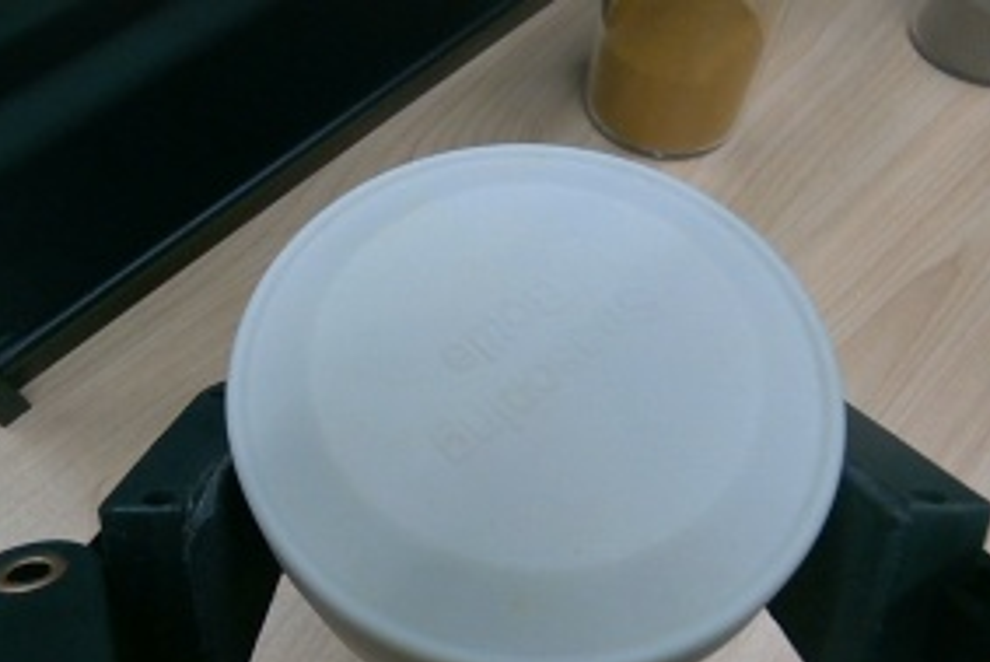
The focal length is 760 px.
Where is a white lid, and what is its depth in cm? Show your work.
Position in the image: (536, 401)
Edges: (229, 416), (841, 416)
Apparent size = 841 - 229 = 612 px
Actual size ~ 6.6 cm
Depth = focal length * actual size / apparent size = 760 * 6.6 / 612 = 8.2 cm
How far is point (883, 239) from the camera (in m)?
0.280
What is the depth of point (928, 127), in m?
0.308
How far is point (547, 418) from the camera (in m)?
0.081
